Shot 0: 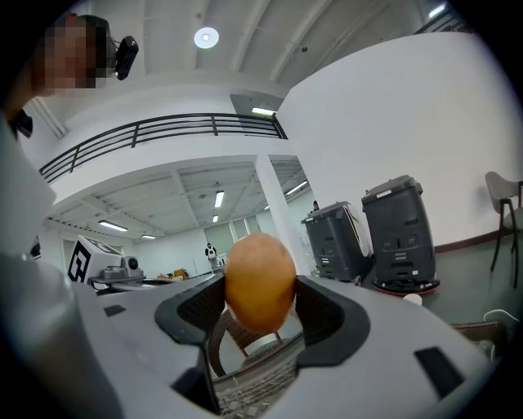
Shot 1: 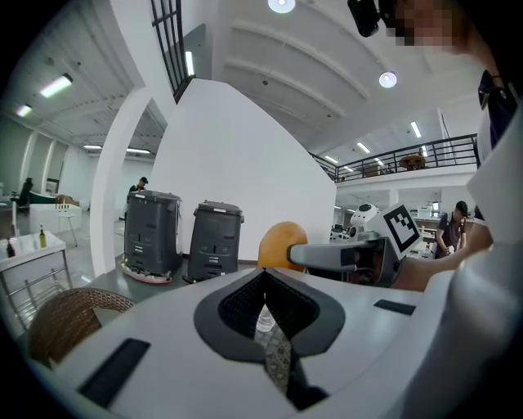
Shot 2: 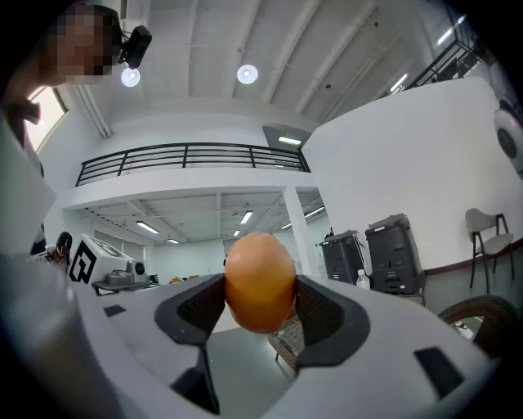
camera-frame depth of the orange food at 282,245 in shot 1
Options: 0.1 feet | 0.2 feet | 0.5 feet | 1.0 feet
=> 0.5 feet
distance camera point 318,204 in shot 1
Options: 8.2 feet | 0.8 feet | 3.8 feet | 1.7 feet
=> 8.2 feet
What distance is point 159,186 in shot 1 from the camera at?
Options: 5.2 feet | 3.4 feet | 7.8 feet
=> 5.2 feet
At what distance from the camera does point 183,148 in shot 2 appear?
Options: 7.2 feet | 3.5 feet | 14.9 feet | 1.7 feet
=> 7.2 feet
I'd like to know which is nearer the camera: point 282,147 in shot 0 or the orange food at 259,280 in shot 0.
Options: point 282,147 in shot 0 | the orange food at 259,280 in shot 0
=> the orange food at 259,280 in shot 0
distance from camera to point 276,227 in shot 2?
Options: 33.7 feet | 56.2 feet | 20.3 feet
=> 20.3 feet
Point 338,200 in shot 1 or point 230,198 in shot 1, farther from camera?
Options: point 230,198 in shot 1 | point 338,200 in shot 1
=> point 338,200 in shot 1
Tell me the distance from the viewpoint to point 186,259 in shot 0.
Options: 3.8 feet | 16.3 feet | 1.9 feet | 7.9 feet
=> 16.3 feet
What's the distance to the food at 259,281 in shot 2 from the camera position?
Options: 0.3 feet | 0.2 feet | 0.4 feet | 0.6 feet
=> 0.3 feet
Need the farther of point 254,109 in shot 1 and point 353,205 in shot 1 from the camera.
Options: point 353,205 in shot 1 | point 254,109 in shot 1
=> point 353,205 in shot 1
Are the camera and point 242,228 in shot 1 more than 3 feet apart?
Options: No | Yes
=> Yes
